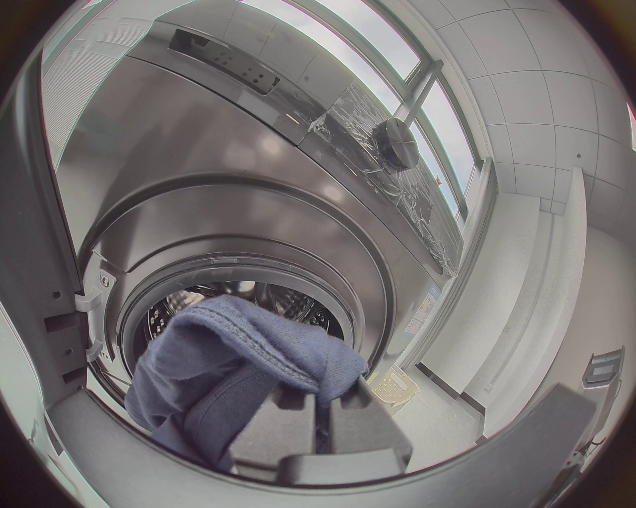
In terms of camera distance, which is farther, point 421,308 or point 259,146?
point 421,308

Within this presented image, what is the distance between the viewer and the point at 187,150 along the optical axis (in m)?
0.099

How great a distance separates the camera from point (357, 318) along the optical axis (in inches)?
8.90

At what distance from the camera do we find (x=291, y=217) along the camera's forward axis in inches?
6.00

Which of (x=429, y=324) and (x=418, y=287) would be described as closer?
(x=418, y=287)

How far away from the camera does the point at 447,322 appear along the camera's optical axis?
1.731m

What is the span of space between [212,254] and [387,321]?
0.836 feet

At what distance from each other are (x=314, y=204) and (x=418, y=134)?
4.995 feet

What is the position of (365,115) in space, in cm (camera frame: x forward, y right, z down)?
(14.0, 4.8, -13.8)

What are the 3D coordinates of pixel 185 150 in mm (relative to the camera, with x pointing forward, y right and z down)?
(98, -100, -78)

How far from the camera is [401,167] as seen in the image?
6.40 inches

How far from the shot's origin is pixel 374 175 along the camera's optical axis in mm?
159

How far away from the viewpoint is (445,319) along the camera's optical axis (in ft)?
5.508

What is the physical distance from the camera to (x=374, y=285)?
0.709 ft

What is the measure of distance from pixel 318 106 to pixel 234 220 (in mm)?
119

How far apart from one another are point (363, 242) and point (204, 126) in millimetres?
184

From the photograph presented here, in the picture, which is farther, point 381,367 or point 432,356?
point 432,356

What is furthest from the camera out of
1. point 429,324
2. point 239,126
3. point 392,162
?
point 429,324

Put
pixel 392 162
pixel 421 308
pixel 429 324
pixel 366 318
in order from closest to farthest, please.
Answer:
1. pixel 392 162
2. pixel 366 318
3. pixel 421 308
4. pixel 429 324

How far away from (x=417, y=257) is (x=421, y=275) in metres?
0.042

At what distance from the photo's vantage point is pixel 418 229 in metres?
0.208

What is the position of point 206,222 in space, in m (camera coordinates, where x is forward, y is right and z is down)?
(0.126, -0.091, -0.026)

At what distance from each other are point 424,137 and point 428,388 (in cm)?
253.3
